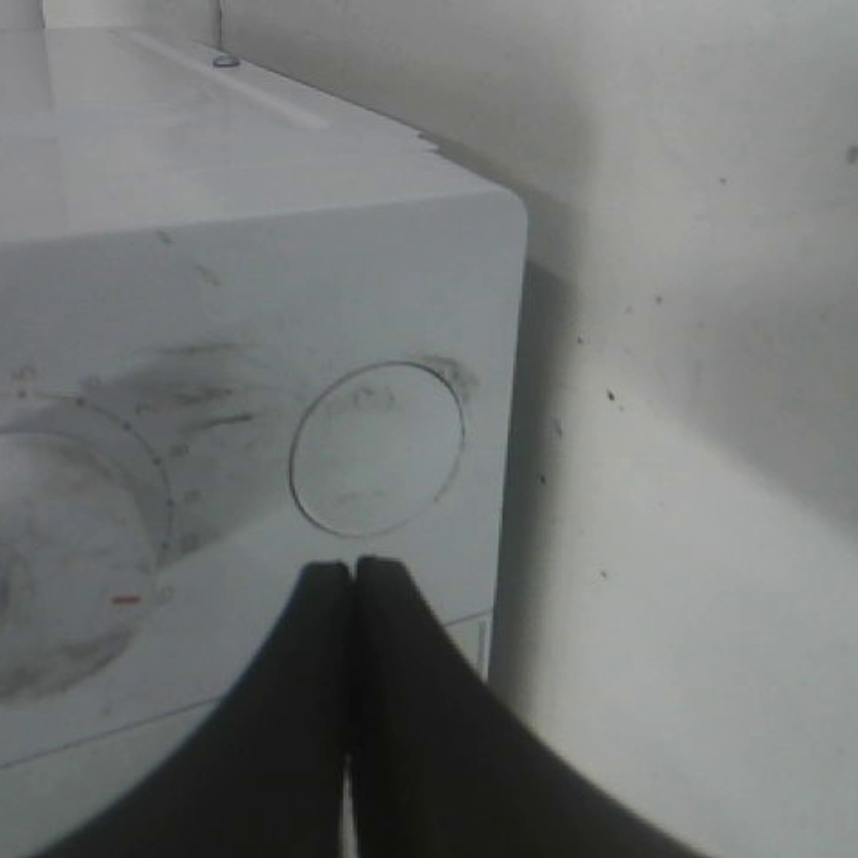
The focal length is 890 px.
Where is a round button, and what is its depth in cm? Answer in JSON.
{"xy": [378, 442], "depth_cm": 16.5}
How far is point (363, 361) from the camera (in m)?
0.156
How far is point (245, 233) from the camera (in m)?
0.138
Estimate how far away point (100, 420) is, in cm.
13.9
